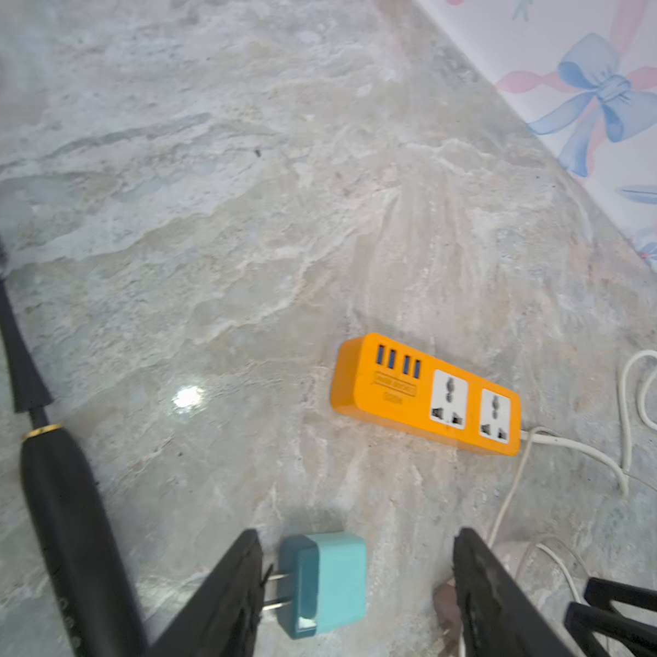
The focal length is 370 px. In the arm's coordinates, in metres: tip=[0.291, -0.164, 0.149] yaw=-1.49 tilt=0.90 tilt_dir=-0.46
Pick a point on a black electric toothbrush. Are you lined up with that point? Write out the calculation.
Black electric toothbrush: at (81, 555)
Spot straight below the gripper: (229, 490)
Offset right in the picture ≈ -0.063 m
Offset up in the picture ≈ -0.018 m
Picture right, in the arm's axes = (cos(yaw), sin(yaw)) = (cos(-1.49), sin(-1.49)) = (0.081, -0.997)
Picture up, in the arm's axes = (-sin(yaw), cos(yaw)) = (0.997, 0.081)
Move = offset right · picture right + offset up · picture up = -0.063 · (0.081, -0.997) + (-0.018) · (0.997, 0.081) = (-0.023, 0.061) m
Goal = tip + move = (0.291, -0.164) + (-0.023, 0.061) = (0.268, -0.103) m
Distance to move = √((-0.023)² + 0.061²) = 0.065 m
Lined up (within 0.02 m)? 0.065 ≥ 0.02, so no
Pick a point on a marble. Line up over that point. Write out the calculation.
Marble: at (256, 181)
Spot straight below the gripper: (229, 490)
Offset right in the picture ≈ 0.001 m
Offset up in the picture ≈ 0.183 m
Picture right, in the arm's axes = (cos(yaw), sin(yaw)) = (cos(-1.49), sin(-1.49)) = (0.081, -0.997)
Picture up, in the arm's axes = (-sin(yaw), cos(yaw)) = (0.997, 0.081)
Move = offset right · picture right + offset up · picture up = 0.001 · (0.081, -0.997) + 0.183 · (0.997, 0.081) = (0.183, 0.014) m
Goal = tip + move = (0.291, -0.164) + (0.183, 0.014) = (0.474, -0.150) m
Distance to move = √(0.183² + 0.014²) = 0.184 m
Lined up before the move (within 0.02 m)? 0.184 ≥ 0.02, so no
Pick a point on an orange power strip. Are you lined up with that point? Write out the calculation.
Orange power strip: at (398, 388)
Spot straight below the gripper: (229, 490)
Offset right in the picture ≈ 0.096 m
Offset up in the picture ≈ 0.054 m
Picture right, in the arm's axes = (cos(yaw), sin(yaw)) = (cos(-1.49), sin(-1.49)) = (0.081, -0.997)
Picture up, in the arm's axes = (-sin(yaw), cos(yaw)) = (0.997, 0.081)
Move = offset right · picture right + offset up · picture up = 0.096 · (0.081, -0.997) + 0.054 · (0.997, 0.081) = (0.062, -0.091) m
Goal = tip + move = (0.291, -0.164) + (0.062, -0.091) = (0.353, -0.255) m
Distance to move = √(0.062² + (-0.091)²) = 0.110 m
Lined up (within 0.02 m)? 0.110 ≥ 0.02, so no
